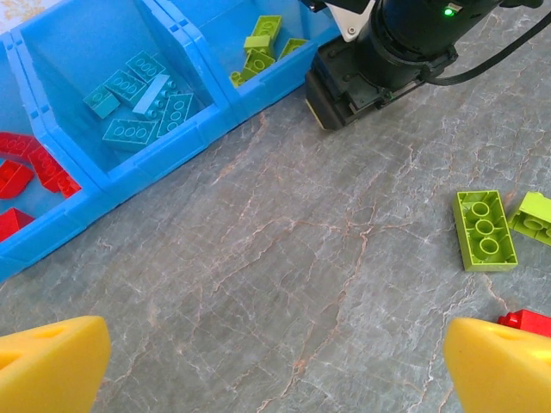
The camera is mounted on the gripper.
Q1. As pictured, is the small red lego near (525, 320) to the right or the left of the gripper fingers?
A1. right

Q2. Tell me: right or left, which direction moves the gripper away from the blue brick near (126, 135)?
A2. right

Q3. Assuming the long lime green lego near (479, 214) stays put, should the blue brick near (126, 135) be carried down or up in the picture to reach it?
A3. down

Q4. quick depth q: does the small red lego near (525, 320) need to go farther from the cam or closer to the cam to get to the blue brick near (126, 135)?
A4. farther

